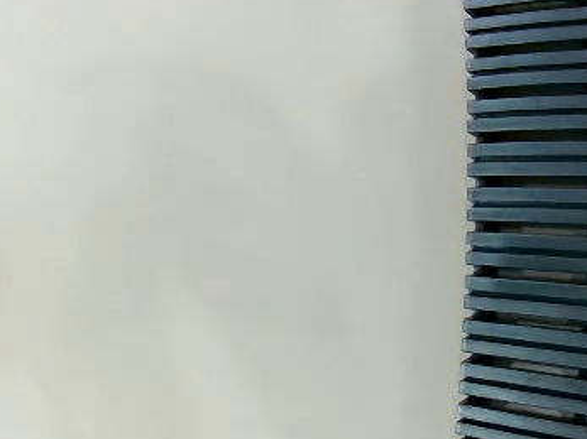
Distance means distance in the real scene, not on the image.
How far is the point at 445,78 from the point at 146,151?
0.195 meters

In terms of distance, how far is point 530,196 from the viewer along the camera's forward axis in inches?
7.67

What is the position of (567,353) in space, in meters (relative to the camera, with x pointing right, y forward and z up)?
(0.091, 0.183, -0.042)

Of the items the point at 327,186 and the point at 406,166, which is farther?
the point at 327,186

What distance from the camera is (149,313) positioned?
1.176ft

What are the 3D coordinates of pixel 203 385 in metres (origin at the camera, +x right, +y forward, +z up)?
(-0.050, 0.327, -0.093)

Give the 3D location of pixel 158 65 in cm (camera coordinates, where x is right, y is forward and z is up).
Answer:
(-8.1, 35.7, 9.6)

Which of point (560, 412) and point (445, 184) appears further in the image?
point (445, 184)

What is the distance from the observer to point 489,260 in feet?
0.666

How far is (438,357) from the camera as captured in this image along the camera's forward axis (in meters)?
0.238

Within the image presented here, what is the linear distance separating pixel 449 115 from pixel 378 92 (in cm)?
3.6

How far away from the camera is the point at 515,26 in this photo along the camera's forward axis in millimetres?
201

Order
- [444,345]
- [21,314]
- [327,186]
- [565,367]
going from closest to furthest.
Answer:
[565,367], [444,345], [327,186], [21,314]

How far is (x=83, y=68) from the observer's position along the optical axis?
41.2cm

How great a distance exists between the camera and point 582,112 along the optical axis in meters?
0.186

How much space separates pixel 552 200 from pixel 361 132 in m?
0.099

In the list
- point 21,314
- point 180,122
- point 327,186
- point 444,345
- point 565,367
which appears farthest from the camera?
point 21,314

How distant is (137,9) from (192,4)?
0.181 feet

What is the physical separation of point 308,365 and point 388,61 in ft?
0.475

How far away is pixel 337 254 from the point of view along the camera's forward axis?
0.893 ft

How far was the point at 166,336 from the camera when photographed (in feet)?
1.141

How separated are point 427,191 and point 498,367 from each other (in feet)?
0.260

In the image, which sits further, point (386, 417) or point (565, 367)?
point (386, 417)
